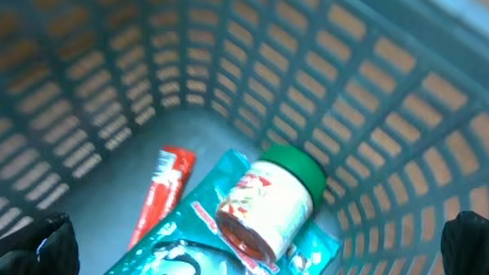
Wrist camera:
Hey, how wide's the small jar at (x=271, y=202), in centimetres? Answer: 6.3 cm
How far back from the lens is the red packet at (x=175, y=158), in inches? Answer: 14.8 in
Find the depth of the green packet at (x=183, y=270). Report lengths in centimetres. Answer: 32.5 cm
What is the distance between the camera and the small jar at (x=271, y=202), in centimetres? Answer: 31.5 cm
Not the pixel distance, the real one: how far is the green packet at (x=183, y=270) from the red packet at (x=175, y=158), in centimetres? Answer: 10.1 cm
